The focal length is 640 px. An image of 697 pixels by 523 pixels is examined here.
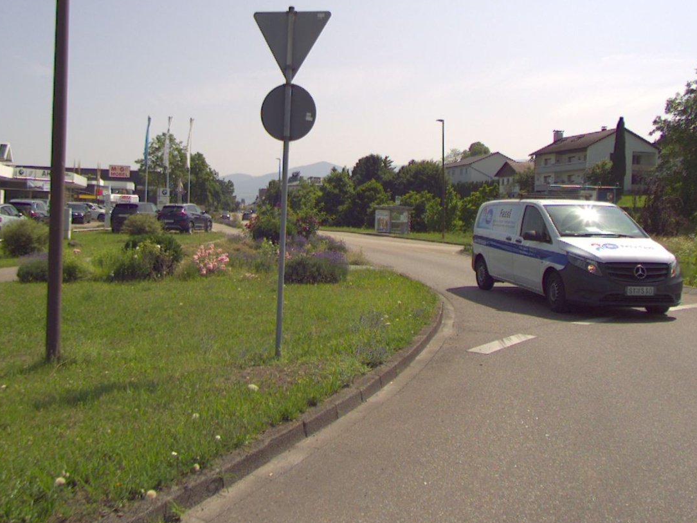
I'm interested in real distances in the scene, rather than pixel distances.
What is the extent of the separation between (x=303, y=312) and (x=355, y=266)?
6694mm

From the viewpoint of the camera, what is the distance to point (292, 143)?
21.8 feet

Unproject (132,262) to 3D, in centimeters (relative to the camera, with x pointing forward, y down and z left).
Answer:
(1314, 3, 460)

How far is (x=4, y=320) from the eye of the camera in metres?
8.83

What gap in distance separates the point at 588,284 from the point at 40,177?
61.7 m

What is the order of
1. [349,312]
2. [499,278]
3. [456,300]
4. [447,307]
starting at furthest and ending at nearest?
[499,278] > [456,300] > [447,307] > [349,312]

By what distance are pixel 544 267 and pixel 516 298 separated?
103 centimetres

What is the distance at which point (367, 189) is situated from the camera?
7741 centimetres

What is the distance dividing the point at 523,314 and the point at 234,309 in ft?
14.8

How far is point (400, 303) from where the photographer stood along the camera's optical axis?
9.46 metres

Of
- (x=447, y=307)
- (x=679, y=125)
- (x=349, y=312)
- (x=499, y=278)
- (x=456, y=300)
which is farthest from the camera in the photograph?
(x=679, y=125)

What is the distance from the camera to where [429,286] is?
13064mm

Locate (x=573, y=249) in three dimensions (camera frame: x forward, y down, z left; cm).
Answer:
(1082, -21, -355)

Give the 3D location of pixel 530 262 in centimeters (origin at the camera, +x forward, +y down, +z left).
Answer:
(1215, 0, -324)

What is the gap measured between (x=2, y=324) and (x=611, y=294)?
9114mm

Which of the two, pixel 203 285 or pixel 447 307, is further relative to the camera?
pixel 203 285

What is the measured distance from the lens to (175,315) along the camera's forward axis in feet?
30.6

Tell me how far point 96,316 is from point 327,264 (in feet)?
18.7

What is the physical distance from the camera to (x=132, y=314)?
9.18 metres

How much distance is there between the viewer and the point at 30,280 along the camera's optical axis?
1279 centimetres

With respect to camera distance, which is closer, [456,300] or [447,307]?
[447,307]

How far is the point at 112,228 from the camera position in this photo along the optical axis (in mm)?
33174

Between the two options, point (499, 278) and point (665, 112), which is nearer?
point (499, 278)
